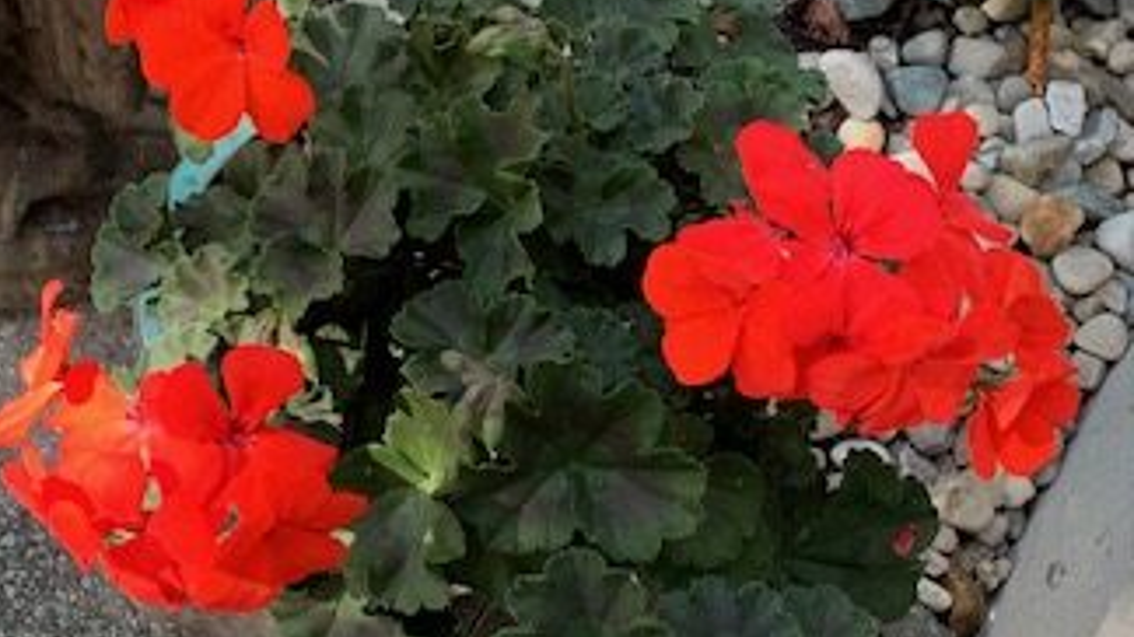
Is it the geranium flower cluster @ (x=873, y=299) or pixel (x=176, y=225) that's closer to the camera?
The geranium flower cluster @ (x=873, y=299).
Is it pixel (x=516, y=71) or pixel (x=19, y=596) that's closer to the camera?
Pixel (x=516, y=71).
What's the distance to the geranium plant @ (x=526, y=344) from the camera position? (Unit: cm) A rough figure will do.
Around 99 cm.
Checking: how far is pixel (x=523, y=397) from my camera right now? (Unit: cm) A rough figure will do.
Around 99 cm.
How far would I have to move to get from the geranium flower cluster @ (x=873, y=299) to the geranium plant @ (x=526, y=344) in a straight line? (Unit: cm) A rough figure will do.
Around 13 cm.
